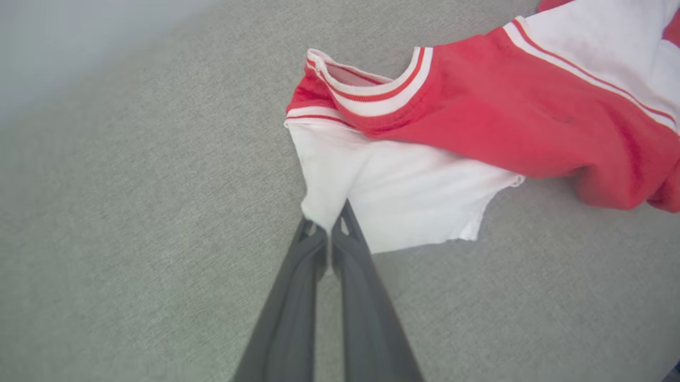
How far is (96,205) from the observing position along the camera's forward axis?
7.60 inches

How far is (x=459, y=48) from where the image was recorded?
209 mm

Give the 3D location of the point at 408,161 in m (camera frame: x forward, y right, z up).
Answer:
(0.160, 0.043, 0.013)

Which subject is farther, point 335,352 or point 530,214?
point 530,214

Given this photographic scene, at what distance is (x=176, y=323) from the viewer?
0.17 meters

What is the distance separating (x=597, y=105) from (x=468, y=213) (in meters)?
0.12

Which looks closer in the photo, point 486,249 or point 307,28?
point 486,249

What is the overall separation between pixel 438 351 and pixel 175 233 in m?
0.20

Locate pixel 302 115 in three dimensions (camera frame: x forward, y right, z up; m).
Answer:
(0.182, -0.025, 0.047)

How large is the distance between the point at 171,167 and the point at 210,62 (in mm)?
103

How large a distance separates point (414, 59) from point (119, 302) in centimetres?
27.2

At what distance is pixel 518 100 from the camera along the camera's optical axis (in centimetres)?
17.5

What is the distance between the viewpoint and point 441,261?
0.18m

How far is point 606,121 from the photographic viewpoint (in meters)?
0.17

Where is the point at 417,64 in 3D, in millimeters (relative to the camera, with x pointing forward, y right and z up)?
(188, 57, 86)

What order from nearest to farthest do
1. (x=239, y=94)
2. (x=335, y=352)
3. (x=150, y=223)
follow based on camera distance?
1. (x=335, y=352)
2. (x=150, y=223)
3. (x=239, y=94)

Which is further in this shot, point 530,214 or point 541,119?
point 530,214

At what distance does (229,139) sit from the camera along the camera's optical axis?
0.20m

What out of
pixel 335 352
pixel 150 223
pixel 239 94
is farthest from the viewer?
pixel 239 94

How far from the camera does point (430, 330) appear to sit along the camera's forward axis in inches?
6.64

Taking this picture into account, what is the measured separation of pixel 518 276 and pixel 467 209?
68mm

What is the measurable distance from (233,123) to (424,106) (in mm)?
146

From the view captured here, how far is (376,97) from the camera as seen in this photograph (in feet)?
0.56
